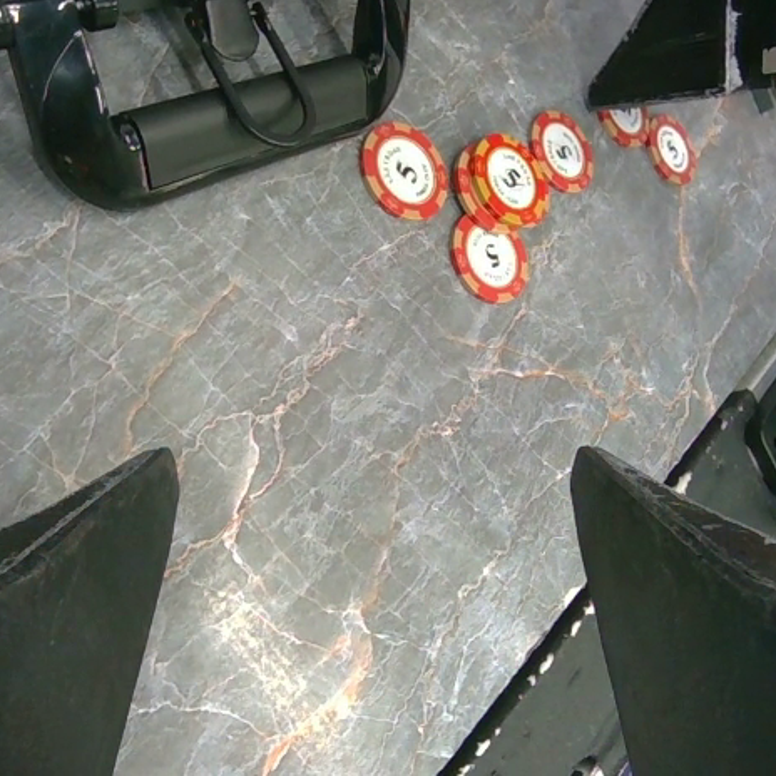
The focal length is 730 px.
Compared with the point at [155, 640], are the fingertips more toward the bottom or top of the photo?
Top.
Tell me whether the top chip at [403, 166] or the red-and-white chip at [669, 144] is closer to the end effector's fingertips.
The top chip.
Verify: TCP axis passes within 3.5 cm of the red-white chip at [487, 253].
No.
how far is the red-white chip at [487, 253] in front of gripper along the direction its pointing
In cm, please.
14.5 cm.
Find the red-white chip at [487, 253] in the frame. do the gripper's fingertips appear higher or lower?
Lower.
